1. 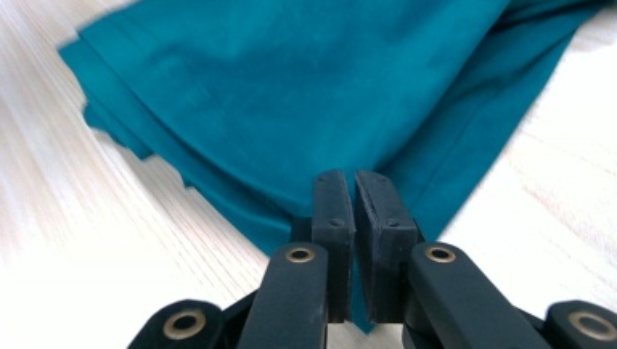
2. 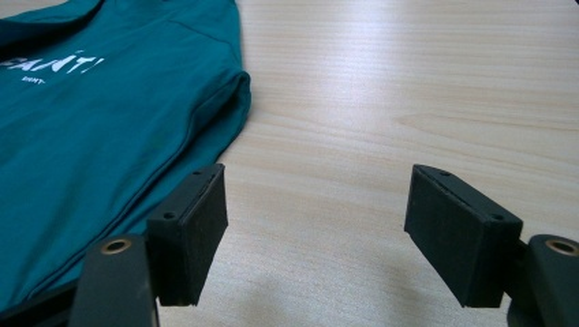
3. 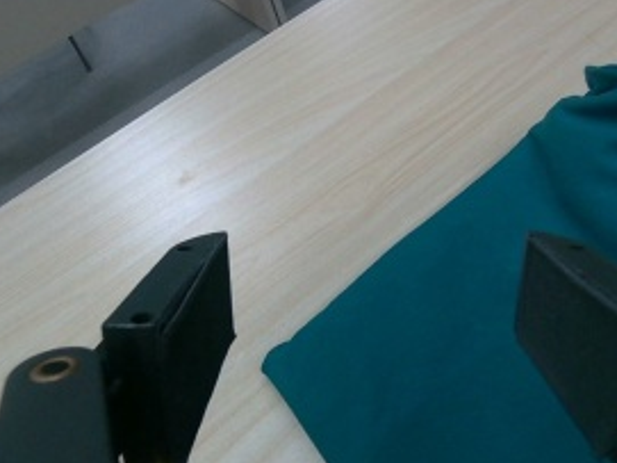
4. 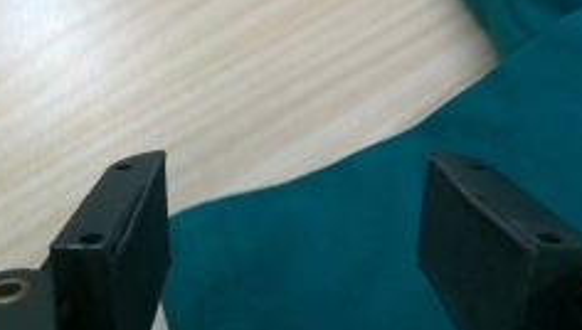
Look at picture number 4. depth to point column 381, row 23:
17.7 cm
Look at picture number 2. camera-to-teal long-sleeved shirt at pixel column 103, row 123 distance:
19.2 cm
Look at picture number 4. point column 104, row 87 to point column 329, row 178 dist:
7.7 cm
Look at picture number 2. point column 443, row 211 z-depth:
7.8 cm
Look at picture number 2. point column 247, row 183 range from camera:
15.2 cm
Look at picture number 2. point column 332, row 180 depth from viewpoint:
14.7 cm
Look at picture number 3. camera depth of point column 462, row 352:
17.8 cm
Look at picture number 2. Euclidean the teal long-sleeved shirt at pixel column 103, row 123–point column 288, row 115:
12.1 cm
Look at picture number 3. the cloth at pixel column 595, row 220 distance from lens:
17.8 cm
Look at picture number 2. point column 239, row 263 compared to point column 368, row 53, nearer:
point column 239, row 263
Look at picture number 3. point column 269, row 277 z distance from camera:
23.4 cm
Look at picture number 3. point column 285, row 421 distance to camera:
19.1 cm
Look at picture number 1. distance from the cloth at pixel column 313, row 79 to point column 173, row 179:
7.7 cm
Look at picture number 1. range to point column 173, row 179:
15.4 cm
